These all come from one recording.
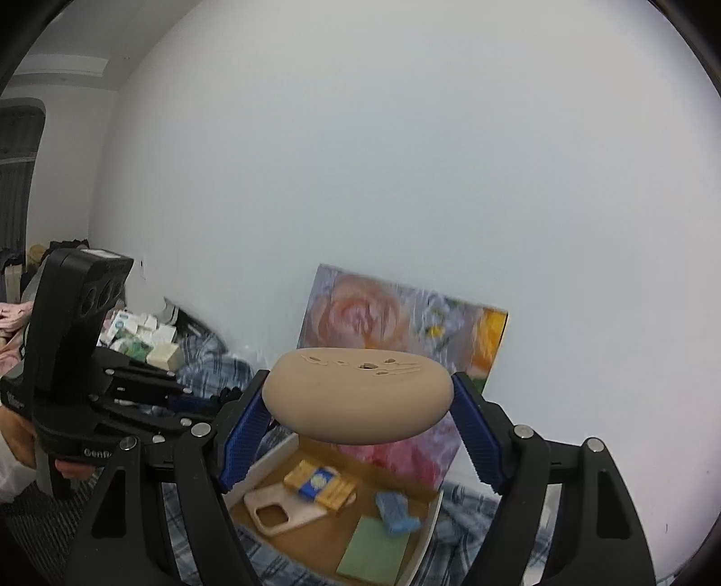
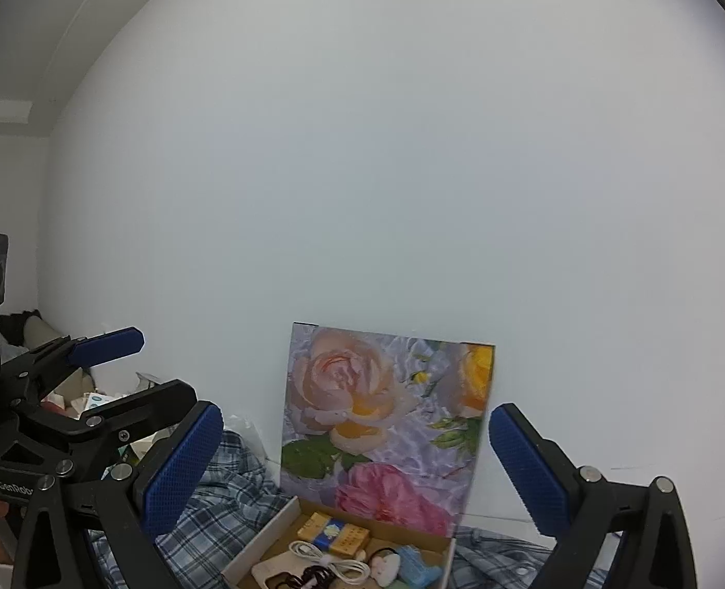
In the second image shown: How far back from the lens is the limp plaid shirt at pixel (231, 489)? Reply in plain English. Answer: Its depth is about 39.6 centimetres.
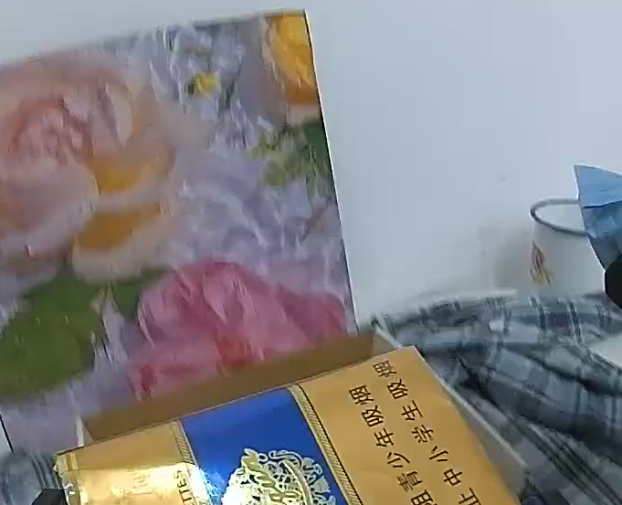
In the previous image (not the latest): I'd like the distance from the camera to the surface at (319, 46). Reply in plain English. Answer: About 45.0 centimetres.
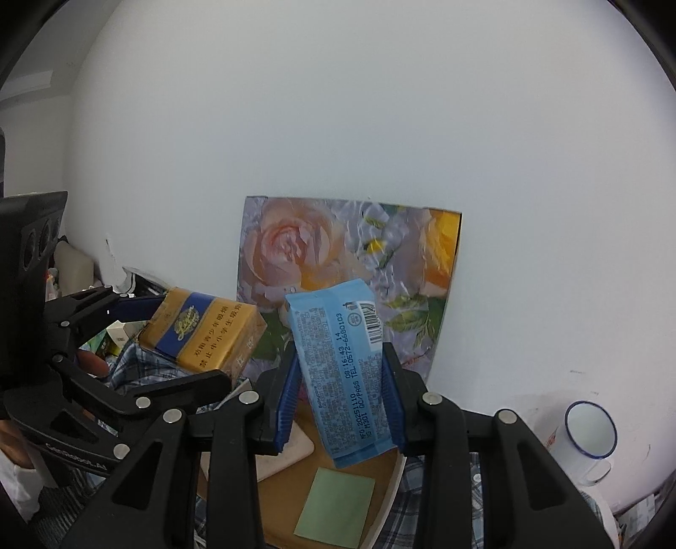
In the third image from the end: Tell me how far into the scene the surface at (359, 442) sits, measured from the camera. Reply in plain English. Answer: 40.2 centimetres or so.
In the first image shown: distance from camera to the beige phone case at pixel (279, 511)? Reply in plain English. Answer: Looks like 26.6 centimetres.
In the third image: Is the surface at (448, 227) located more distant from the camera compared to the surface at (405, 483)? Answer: Yes
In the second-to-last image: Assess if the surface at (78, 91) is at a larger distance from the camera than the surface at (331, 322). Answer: No
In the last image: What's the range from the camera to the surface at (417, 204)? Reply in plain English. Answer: Looks like 27.5 centimetres.
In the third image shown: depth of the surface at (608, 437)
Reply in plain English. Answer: I'd estimate 34.3 centimetres.
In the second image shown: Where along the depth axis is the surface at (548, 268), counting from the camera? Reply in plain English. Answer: 34.7 centimetres, roughly.
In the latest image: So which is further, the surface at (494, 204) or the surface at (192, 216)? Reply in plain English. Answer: the surface at (192, 216)
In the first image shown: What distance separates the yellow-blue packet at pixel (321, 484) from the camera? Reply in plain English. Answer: About 30.4 centimetres from the camera.
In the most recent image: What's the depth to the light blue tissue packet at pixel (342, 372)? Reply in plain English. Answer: Maybe 9.9 centimetres.
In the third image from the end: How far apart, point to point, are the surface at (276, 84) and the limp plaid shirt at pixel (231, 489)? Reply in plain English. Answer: roughly 70.7 centimetres
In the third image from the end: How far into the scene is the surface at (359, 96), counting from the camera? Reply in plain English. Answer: Around 42.9 centimetres.
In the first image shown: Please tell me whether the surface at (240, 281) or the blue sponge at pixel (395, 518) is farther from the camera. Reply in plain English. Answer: Probably the surface at (240, 281).
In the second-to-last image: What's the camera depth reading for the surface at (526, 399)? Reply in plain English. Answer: The depth is 37.8 centimetres.
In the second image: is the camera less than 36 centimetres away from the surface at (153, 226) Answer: No
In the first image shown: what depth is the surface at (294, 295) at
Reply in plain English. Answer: About 48.5 centimetres from the camera.
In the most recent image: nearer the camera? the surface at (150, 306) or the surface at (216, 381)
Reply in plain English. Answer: The surface at (216, 381).
